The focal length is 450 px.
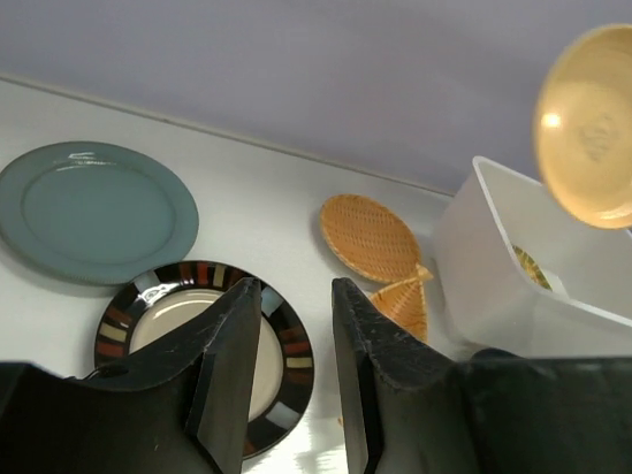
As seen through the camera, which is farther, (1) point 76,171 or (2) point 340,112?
(2) point 340,112

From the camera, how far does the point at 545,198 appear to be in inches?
29.41

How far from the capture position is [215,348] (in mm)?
89

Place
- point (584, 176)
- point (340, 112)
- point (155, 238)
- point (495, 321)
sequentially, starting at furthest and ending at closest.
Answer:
point (340, 112), point (495, 321), point (155, 238), point (584, 176)

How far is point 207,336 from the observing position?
93 mm

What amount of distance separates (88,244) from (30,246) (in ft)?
0.180

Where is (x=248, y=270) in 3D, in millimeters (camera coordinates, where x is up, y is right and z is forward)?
(-42, -85, 563)

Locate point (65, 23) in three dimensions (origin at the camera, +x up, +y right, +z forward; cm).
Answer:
(28.0, -32.9, 58.0)

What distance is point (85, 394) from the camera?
4.3 centimetres

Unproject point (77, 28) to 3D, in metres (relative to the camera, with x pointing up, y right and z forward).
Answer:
(0.276, -0.316, 0.587)

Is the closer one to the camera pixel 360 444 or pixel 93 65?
pixel 360 444

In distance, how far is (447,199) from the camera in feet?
2.998

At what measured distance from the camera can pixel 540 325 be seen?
0.576 metres

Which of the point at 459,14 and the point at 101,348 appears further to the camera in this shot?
the point at 459,14

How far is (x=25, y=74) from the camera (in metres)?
0.616

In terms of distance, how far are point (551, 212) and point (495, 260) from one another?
270 millimetres

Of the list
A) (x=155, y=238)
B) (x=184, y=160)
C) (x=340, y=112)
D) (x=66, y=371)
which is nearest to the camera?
(x=66, y=371)

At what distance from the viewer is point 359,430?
7.8 centimetres

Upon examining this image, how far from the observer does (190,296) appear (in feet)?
1.607

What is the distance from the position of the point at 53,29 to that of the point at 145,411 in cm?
68.7

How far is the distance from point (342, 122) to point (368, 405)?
2.451 ft

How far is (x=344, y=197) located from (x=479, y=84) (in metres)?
0.309

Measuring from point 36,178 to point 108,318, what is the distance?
0.658ft
